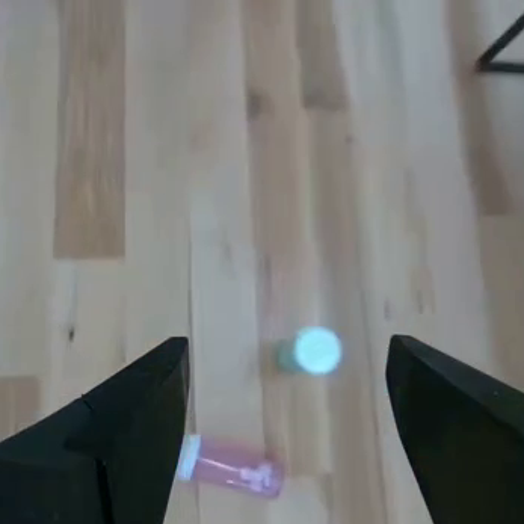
**Question:** What's nearer the fingertips, the pink bottle at (231, 465) or the upright pale green bottle at (316, 352)? Tell me briefly.
**Answer:** Looks like the upright pale green bottle.

